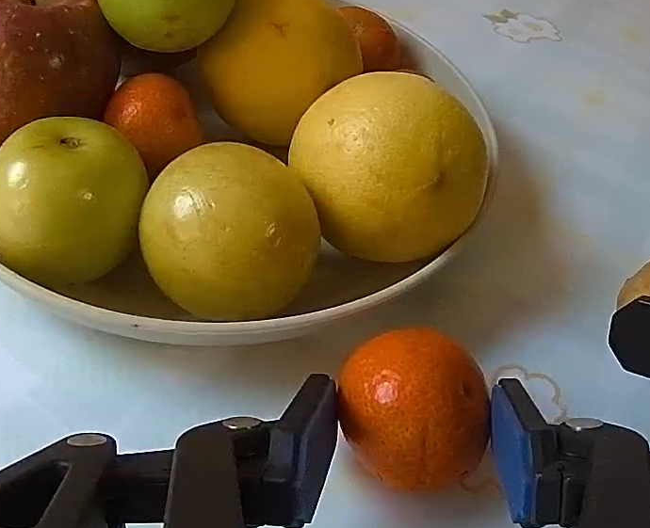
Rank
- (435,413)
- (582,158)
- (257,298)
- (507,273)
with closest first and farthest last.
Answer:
(435,413) < (257,298) < (507,273) < (582,158)

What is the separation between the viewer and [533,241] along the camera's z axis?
229mm

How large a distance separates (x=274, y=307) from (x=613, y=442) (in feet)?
0.305

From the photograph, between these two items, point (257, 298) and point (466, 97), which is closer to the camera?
point (257, 298)

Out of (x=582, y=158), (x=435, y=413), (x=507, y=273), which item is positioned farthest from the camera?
(x=582, y=158)

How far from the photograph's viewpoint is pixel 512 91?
0.969ft

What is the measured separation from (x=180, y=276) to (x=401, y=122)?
65 millimetres

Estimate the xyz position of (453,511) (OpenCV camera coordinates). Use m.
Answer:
(0.029, 0.059, 0.158)

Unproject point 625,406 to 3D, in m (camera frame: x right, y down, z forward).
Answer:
(0.084, 0.041, 0.185)

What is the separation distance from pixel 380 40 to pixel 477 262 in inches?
3.47

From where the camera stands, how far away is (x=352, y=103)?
0.176m

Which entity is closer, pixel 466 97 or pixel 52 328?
pixel 52 328

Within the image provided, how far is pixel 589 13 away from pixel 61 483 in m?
0.392

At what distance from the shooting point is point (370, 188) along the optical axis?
171 millimetres

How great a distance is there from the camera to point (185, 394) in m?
0.170

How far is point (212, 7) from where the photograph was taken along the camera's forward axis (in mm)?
185

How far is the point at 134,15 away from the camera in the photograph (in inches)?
7.16

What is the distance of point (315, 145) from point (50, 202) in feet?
0.220

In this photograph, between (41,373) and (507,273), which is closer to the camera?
(41,373)

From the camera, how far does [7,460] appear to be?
150 millimetres

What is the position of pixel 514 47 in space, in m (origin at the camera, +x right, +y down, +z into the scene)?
(0.092, -0.106, 0.328)

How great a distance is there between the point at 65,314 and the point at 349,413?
0.231ft

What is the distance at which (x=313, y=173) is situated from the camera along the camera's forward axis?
0.177 metres
